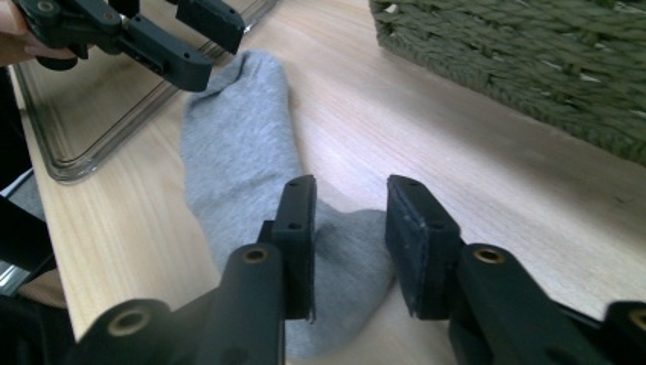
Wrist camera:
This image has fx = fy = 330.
the sock at x=243, y=166 observed depth: 15.1 centimeters
the spot at pixel x=86, y=63 depth from viewpoint: 27.7 centimeters
the spot at pixel x=364, y=279 depth value: 9.4 centimeters
depth to the spot at pixel x=335, y=35: 18.5 centimeters
the spot at pixel x=220, y=137 compared to the spot at pixel x=72, y=98, nearer: the spot at pixel x=220, y=137
distant one of the spot at pixel x=299, y=70, the spot at pixel x=52, y=276: the spot at pixel x=52, y=276
dist the spot at pixel x=72, y=98 to the sock at x=243, y=166: 19.8 centimeters
